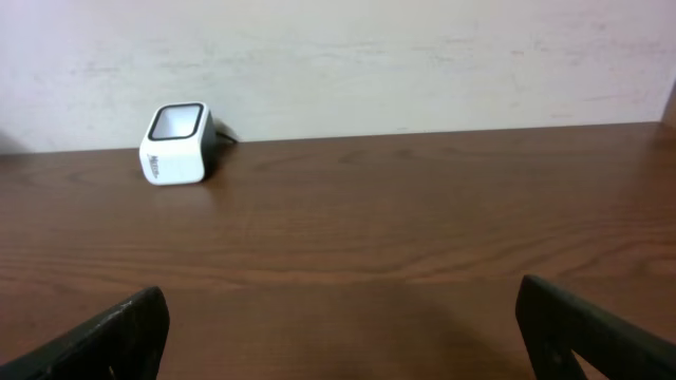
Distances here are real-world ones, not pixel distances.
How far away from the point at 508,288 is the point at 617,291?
0.298 ft

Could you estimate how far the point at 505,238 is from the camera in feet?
1.193

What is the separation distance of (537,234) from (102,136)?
0.696 metres

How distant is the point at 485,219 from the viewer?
15.42 inches

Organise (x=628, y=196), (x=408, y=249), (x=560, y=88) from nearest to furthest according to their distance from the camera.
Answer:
(x=408, y=249), (x=628, y=196), (x=560, y=88)

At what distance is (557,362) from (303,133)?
55.4 centimetres

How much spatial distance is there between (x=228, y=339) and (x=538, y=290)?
0.258 metres

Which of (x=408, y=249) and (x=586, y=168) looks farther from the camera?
(x=586, y=168)

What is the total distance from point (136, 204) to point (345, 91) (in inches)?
13.99

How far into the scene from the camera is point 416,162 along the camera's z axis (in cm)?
51.8

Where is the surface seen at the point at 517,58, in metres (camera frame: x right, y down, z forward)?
(0.287, -0.205, 0.536)

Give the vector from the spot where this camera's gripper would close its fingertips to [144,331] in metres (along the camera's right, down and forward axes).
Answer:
(-0.046, 0.000, -0.012)

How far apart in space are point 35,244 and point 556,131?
773mm

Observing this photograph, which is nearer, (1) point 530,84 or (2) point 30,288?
(2) point 30,288

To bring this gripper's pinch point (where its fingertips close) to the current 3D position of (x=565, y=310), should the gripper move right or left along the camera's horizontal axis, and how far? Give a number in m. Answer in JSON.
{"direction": "right", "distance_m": 0.051}

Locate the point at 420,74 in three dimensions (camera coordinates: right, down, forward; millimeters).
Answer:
(138, -183, 549)

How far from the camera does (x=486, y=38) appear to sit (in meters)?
0.520

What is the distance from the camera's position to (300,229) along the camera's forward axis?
0.397m

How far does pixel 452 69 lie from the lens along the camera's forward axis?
0.545 meters

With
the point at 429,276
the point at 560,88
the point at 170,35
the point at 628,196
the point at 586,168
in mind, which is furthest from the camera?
the point at 560,88

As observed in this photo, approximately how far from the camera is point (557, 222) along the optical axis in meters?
0.381

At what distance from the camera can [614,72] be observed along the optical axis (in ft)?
1.793

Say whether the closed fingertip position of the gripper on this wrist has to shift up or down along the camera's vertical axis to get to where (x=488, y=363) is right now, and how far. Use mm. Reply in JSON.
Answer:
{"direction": "down", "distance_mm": 93}

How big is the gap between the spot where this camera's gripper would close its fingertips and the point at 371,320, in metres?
0.209

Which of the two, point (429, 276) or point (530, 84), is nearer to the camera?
point (429, 276)

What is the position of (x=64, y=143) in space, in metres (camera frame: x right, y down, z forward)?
(-0.493, -0.083, 0.620)

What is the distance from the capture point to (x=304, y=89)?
1.845ft
